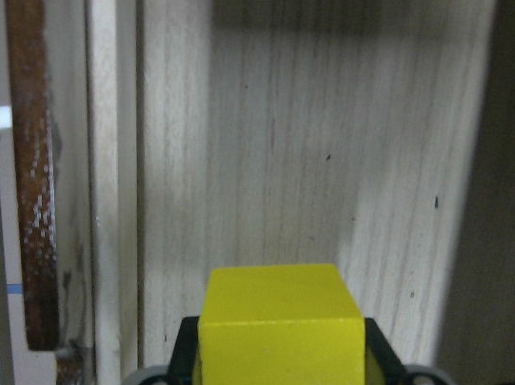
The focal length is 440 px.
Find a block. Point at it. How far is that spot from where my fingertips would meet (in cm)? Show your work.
Where the fingertips would meet: pixel (277, 341), depth ≈ 16.0 cm
Block: pixel (282, 337), depth ≈ 13.4 cm
Ahead = object depth - fingertip depth = 13.4 - 16.0 = -2.6 cm
Right of the fingertips ≈ -0.1 cm
Down from the fingertips ≈ -1.0 cm
Distance = sqrt(ahead^2 + right^2 + down^2) = sqrt((-2.6)^2 + (-0.1)^2 + (-1.0)^2) = 2.8 cm
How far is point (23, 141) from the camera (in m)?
0.108
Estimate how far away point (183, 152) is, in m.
0.183
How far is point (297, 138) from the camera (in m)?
0.187
